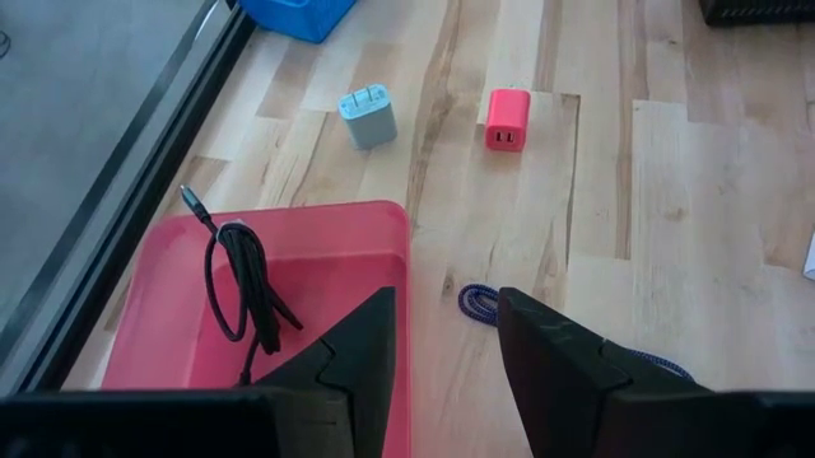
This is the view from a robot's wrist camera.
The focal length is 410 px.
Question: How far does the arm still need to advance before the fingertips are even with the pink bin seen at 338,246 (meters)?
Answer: 0.202 meters

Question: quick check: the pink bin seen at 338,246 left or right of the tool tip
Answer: left

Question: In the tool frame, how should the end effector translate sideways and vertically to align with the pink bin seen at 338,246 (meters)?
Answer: left 0.068 meters, down 0.064 meters

